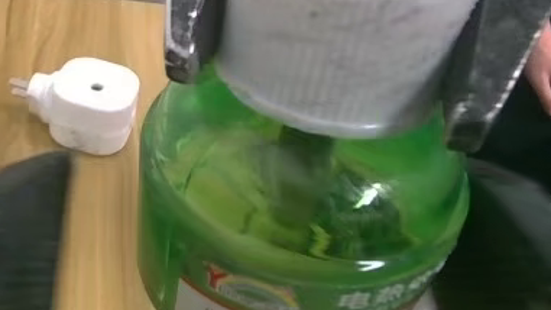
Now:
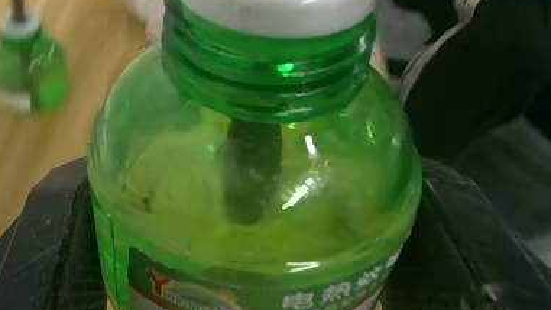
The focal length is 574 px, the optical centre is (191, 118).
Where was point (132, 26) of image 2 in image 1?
[34, 127]
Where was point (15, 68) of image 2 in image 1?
out of view
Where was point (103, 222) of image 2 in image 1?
on the gripper
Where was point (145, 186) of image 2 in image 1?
moved
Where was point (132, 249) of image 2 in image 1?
on the gripper
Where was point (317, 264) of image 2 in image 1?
moved
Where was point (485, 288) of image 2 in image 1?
on the gripper
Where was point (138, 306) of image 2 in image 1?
on the gripper
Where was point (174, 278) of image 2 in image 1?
on the gripper
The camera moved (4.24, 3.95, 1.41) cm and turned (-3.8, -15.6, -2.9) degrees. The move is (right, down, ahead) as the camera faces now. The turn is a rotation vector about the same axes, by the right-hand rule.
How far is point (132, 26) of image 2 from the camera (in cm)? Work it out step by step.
In image 1: (34, 127)
Lens distortion: small
With the camera's turn undone = (34, 127) rotated by (3.8, 15.6, 2.9) degrees = (195, 85)
Disparity in x = 195 - 132 = 63 px
Pixels from centre = 195 - 191 = 4 px
Depth = (focal length * move right - pixels from centre * move ahead) / disparity = (574 * 4.24 - 4 * 1.41) / 63 = (2433.76 - 5.64) / 63 = 2428.12 / 63 = 38.5 cm
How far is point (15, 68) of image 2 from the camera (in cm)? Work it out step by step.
In image 1: out of view, so can't triangulate
Depth by eye ≈ 31.8 cm
